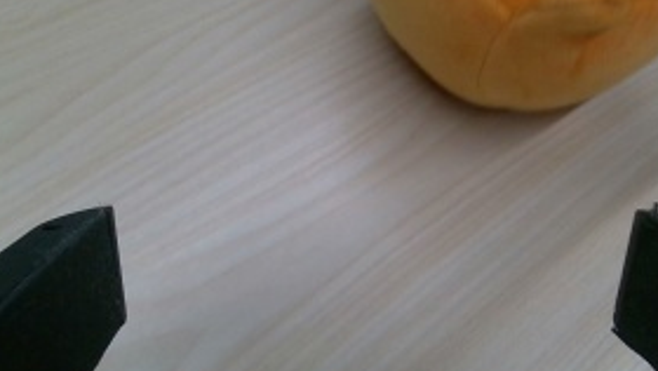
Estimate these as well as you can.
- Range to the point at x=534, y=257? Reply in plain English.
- 197 millimetres or so.
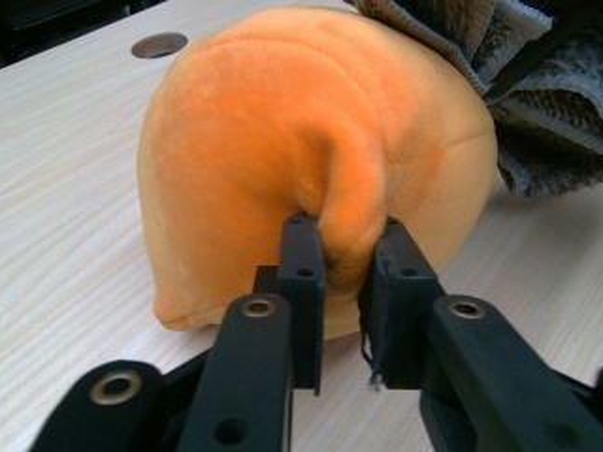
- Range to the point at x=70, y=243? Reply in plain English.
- 212 millimetres or so.
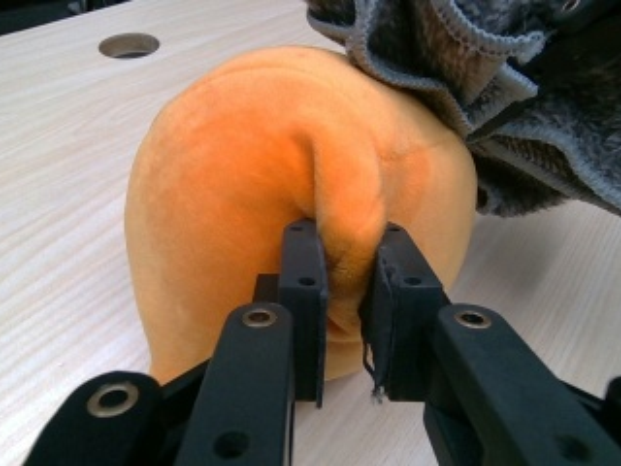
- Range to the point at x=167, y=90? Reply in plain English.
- 313 millimetres or so.
